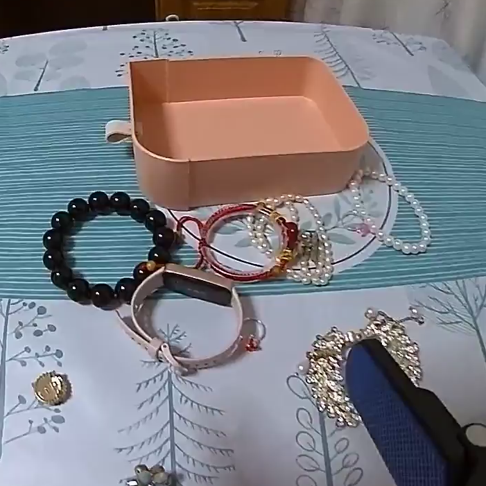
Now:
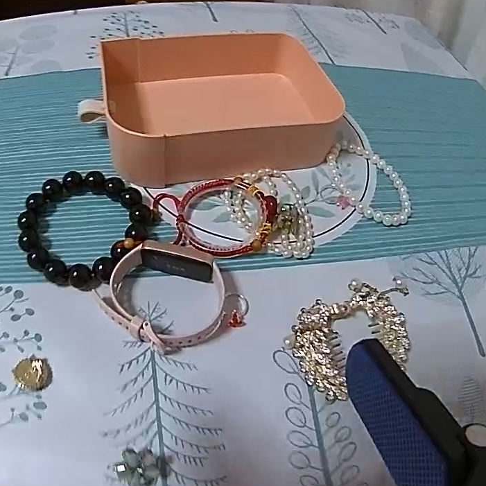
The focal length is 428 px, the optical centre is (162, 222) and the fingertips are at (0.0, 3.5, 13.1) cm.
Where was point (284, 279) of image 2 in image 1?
[302, 305]
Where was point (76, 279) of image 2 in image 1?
[98, 299]
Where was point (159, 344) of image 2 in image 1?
[176, 365]
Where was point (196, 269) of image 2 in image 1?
[216, 293]
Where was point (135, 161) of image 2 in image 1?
[160, 183]
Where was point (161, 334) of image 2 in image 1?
[178, 356]
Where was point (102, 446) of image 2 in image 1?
[116, 461]
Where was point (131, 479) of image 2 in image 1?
out of view
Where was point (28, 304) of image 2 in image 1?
[51, 321]
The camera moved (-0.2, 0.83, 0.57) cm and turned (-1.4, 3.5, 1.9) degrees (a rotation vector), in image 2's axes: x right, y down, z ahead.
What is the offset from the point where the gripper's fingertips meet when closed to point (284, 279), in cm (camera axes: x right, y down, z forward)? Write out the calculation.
Same point in image 1: (302, 305)
Lens distortion: too large to triangulate
Depth ≈ 25.8 cm
Right of the camera ≈ 7.7 cm
Down from the camera ≈ 3.6 cm
Offset = (right, down, depth) - fingertips = (7.7, 3.6, 25.8) - (0.0, 3.5, 13.1) = (7.7, 0.1, 12.7) cm
If I closed now, would that point be between the fingertips? no
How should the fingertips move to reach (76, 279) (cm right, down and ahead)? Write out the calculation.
Same point in image 1: (98, 299)
Lens distortion: small
Corrected for the turn = (98, 299) rotated by (1.4, -3.5, -1.9) degrees = (74, 292)
Disparity in y = 292 - 279 = 13 px
Pixels from centre = 292 - 222 = 70 px
Depth = (focal length * move down - pixels from centre * move ahead) / disparity = (428 * 0.83 - 70 * 0.57) / 13 = (355.24 - 39.9) / 13 = 315.34 / 13 = 24.3 cm
Right of the camera = (x - centre x) * depth / focal length = (76 - 162) * 24.3 / 428 = -4.9 cm
Down from the camera = (y - centre y) * depth / focal length = (279 - 222) * 24.3 / 428 = 3.2 cm
Offset = (right, down, depth) - fingertips = (-4.9, 3.2, 24.3) - (0.0, 3.5, 13.1) = (-4.9, -0.3, 11.2) cm
If I closed now, would that point be between the fingertips? no
